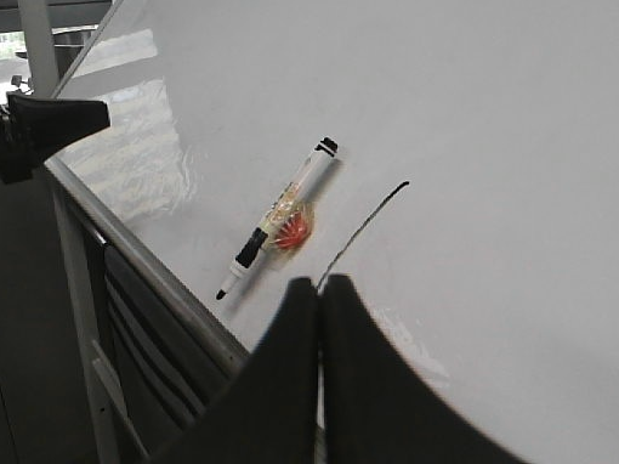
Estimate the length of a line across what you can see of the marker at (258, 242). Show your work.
Real span ≈ 14.7 cm
Opposite edges: (217, 299), (333, 142)
Span in the image = √((333 − 217)² + (299 − 142)²) = 195 px
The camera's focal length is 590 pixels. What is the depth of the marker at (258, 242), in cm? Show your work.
Depth = focal length × real span / span in the image = 590 × 14.7 / 195 = 44.5 cm
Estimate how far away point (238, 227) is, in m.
0.49
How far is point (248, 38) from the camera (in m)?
0.60
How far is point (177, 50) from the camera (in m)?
0.70
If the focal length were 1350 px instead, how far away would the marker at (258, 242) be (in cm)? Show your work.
Depth = focal length × real span / span in the image = 1350 × 14.7 / 195 = 101.8 cm
